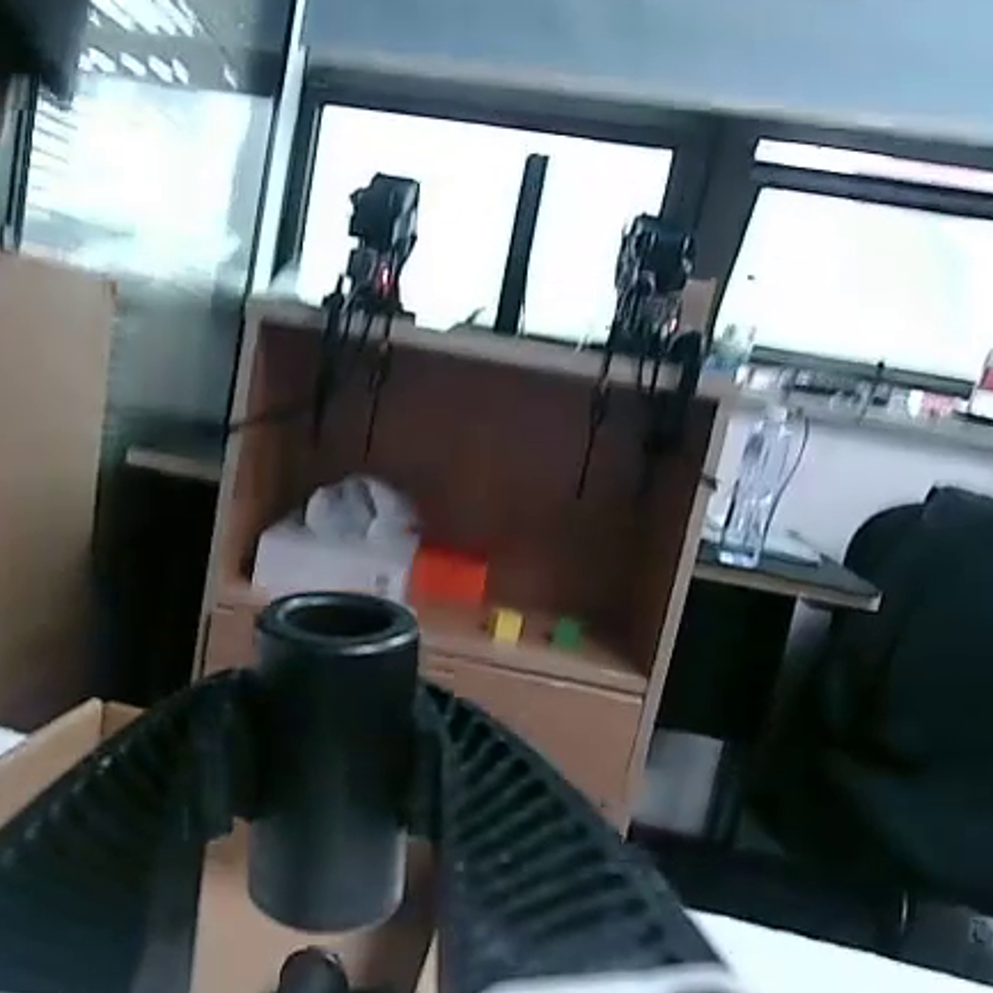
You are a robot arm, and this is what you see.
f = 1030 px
- How wide does the black sleeve measure, in mm? Leave out the unit.
= 18
- How long do you think the black sleeve is, in mm? Leave out the unit.
= 44
